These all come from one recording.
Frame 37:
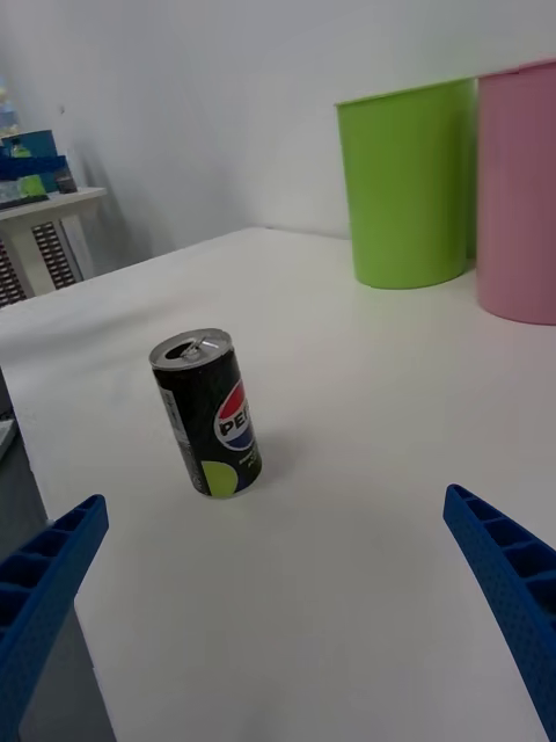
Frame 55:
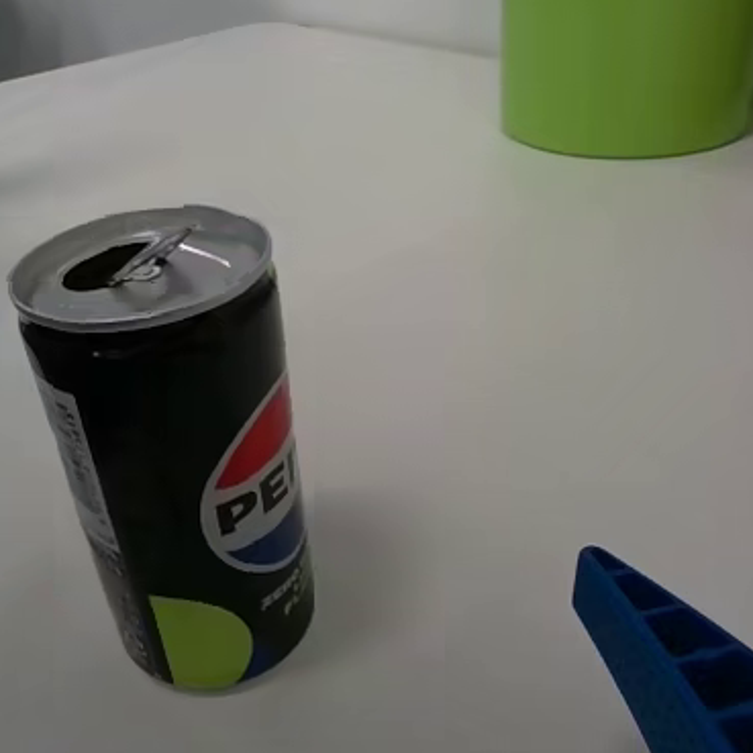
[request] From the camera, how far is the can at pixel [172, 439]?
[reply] 149 mm
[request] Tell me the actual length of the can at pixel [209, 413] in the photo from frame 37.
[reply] 114 mm
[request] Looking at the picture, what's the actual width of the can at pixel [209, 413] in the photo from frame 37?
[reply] 49 mm
